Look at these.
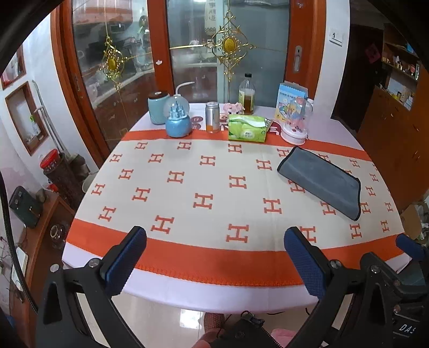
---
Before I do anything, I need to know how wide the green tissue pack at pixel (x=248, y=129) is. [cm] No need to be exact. 13 centimeters.
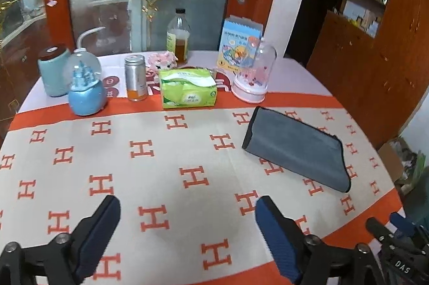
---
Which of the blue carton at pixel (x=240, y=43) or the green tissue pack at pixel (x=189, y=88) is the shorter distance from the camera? The green tissue pack.
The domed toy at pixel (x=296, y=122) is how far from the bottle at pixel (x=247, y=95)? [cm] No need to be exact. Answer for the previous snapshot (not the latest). 26 centimeters.
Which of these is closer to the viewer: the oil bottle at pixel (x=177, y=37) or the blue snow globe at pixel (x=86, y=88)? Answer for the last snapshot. The blue snow globe.
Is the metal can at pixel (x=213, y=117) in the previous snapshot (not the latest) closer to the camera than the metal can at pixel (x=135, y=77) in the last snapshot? No.
